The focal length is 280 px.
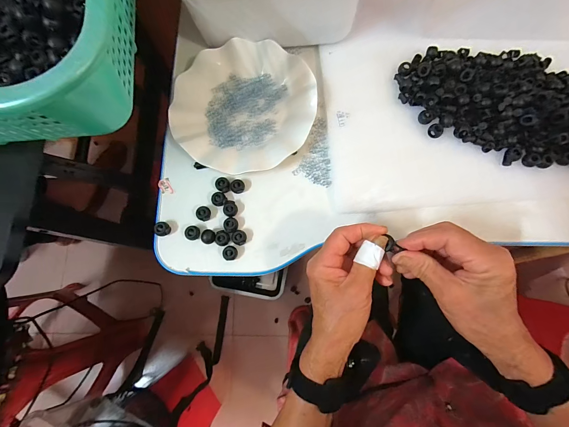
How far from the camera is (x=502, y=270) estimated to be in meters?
0.220

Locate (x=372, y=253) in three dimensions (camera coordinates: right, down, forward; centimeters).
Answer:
(8.5, 3.9, 26.5)

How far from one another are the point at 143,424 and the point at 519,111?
33.78 inches

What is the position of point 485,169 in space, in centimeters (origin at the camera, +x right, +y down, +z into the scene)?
(25.9, -5.6, 35.5)

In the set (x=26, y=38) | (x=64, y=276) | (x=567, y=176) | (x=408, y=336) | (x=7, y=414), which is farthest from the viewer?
(x=64, y=276)

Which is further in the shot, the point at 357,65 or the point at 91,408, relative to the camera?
the point at 91,408

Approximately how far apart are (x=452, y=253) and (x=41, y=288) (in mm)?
1395

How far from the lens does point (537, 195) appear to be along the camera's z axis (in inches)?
13.76

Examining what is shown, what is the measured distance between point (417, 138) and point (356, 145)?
8.1 centimetres

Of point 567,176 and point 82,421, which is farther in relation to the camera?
point 82,421

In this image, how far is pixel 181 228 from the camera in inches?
13.93

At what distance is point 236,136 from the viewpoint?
37.1 centimetres

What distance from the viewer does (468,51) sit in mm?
381

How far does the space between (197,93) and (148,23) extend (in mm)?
290

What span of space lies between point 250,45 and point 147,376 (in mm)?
1064

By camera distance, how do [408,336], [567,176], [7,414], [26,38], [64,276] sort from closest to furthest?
[26,38]
[567,176]
[408,336]
[7,414]
[64,276]

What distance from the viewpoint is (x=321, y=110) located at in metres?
0.386

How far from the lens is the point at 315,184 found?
36.0 cm

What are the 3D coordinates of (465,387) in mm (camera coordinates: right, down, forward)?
(236, 226, 353)

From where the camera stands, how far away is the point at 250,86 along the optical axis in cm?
37.8

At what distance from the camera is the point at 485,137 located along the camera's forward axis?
0.350m

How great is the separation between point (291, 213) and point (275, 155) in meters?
0.076

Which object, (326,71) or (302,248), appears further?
(326,71)
